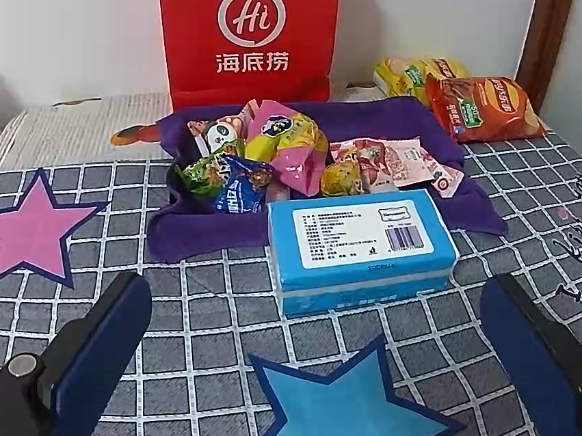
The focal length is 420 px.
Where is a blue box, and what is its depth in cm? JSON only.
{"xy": [340, 253], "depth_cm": 33.9}
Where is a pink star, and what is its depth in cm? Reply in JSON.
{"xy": [28, 234], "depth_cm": 38.1}
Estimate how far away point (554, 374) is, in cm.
6.6
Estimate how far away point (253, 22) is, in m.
0.505
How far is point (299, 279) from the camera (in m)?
0.321
